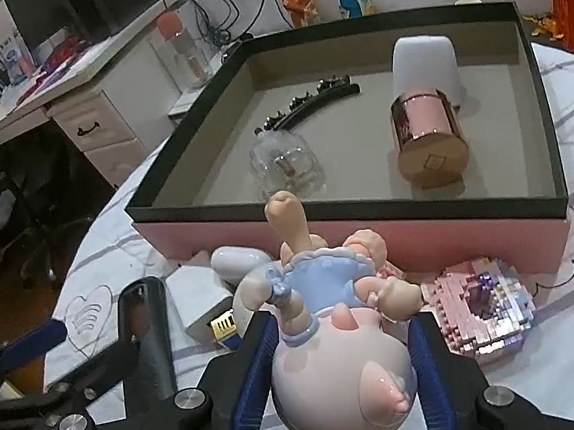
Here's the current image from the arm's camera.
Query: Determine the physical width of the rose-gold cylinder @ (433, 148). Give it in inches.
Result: About 1.5 in, judging by the image.
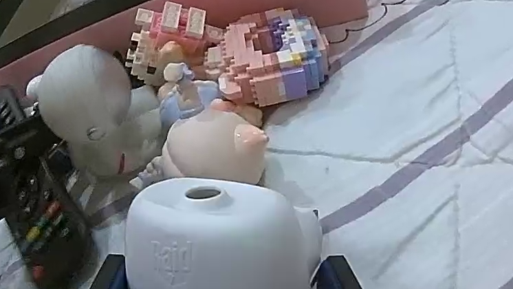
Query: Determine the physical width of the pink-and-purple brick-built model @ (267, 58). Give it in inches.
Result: About 2.3 in, judging by the image.
